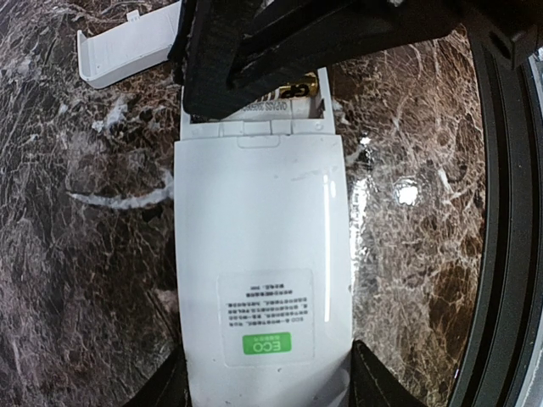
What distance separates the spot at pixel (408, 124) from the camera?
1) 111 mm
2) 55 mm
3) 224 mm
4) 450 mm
1) 111 mm
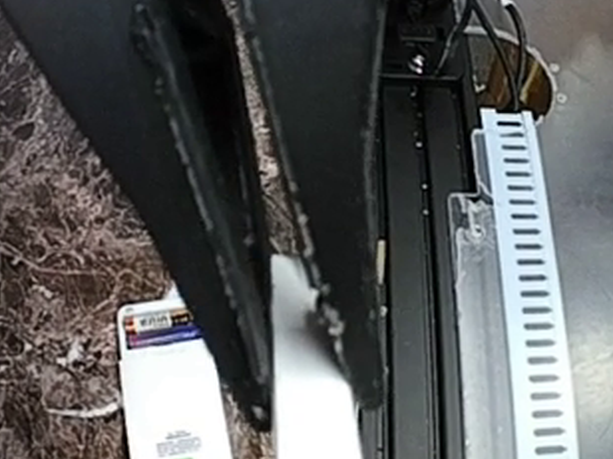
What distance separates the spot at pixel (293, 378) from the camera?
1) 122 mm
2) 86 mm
2) 86 mm
